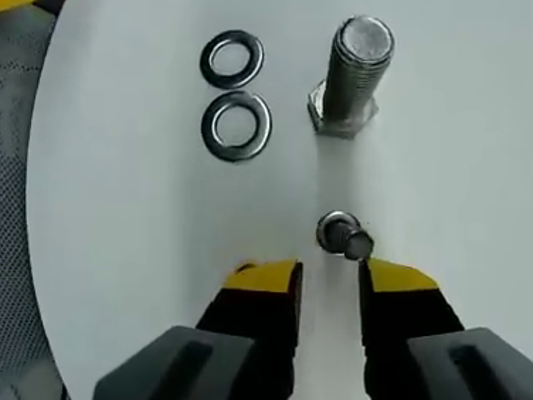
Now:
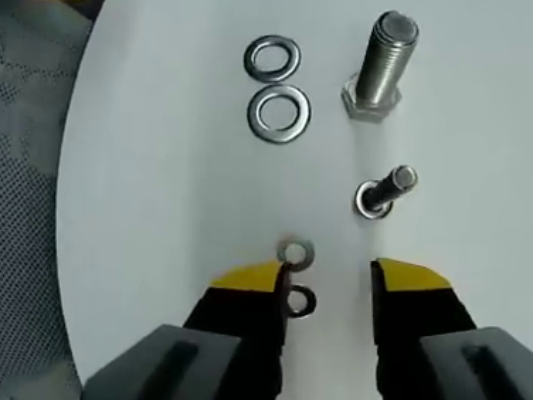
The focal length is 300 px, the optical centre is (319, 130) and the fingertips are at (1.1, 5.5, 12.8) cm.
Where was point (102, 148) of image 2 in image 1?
[62, 161]
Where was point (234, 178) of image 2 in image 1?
[189, 198]
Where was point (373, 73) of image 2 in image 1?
[340, 93]
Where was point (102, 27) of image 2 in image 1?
[64, 25]
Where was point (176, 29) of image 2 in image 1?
[134, 26]
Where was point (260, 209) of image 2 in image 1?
[218, 230]
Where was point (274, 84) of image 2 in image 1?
[233, 91]
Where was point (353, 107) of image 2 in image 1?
[320, 122]
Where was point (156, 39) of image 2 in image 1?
[114, 38]
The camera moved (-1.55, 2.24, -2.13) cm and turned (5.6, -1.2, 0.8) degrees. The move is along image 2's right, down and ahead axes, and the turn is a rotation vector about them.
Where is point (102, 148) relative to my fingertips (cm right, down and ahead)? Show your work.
In image 1: (62, 161)
Lens distortion: too large to triangulate
Estimated depth ≈ 15.7 cm
Right of the camera ≈ -14.1 cm
Down from the camera ≈ 1.1 cm
Offset = (right, down, depth) − fingertips = (-14.1, 1.1, 15.7) − (1.1, 5.5, 12.8) = (-15.2, -4.4, 2.9) cm
Is that point where the fingertips would close? no
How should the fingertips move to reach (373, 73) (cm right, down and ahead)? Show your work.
In image 1: (340, 93)
Lens distortion: small
Without the rotation = (340, 93) rotated by (-5.6, 1.2, -0.8) degrees = (346, 122)
Shift in y = 122 − 73 = 49 px
Pixels from centre = 122 − 130 = -8 px
Depth = (focal length × move down − pixels from centre × move ahead) / shift = (300 × 2.24 − (-8) × (-2.13)) / 49 = (672 − 17.04) / 49 = 654.96 / 49 = 13.4 cm
Right of the camera = (x − centre x) × depth / focal length = (373 − 319) × 13.4 / 300 = 2.4 cm
Down from the camera = (y − centre y) × depth / focal length = (73 − 130) × 13.4 / 300 = -2.5 cm
Offset = (right, down, depth) − fingertips = (2.4, -2.5, 13.4) − (1.1, 5.5, 12.8) = (1.3, -8.0, 0.6) cm
Is that point where the fingertips would close? no
